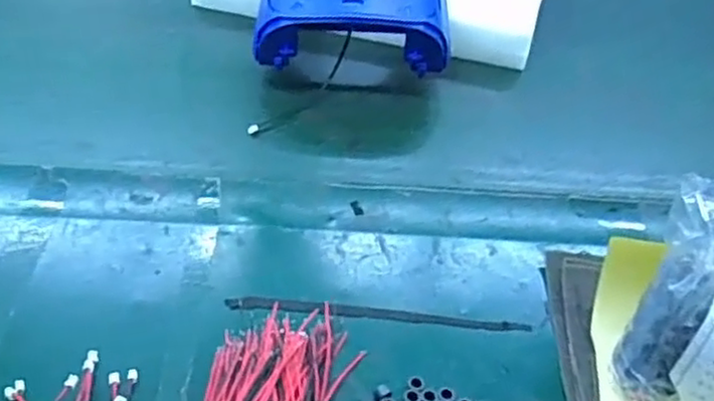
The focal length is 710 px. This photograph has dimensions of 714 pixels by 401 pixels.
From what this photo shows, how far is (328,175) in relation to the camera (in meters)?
0.575

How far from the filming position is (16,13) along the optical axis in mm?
737

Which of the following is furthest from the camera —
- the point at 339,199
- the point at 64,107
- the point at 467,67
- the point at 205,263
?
the point at 467,67

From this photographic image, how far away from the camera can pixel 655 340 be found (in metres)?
0.413

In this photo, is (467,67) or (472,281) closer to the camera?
(472,281)

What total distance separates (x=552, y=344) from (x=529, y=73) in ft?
1.052

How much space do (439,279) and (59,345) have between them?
0.259m

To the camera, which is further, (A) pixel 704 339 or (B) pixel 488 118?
(B) pixel 488 118

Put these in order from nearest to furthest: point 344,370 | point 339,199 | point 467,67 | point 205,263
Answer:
point 344,370 < point 205,263 < point 339,199 < point 467,67

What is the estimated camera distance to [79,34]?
2.340ft

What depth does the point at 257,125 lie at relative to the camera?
0.610 metres

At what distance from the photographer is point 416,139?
635mm

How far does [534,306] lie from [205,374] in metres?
0.226

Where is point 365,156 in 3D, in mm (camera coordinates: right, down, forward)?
(6, -37, 605)

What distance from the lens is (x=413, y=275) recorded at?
506 millimetres

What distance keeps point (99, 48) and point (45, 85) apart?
7.9 cm

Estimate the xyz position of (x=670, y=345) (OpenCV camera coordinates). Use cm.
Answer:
(17.0, 8.0, 40.4)

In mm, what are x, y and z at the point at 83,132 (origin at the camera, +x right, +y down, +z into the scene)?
(-234, -58, 592)

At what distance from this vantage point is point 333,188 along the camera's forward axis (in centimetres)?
56.4

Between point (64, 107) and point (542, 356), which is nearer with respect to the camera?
point (542, 356)

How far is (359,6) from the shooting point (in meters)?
0.621

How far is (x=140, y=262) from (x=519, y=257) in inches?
10.74

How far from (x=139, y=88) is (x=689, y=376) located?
492 millimetres
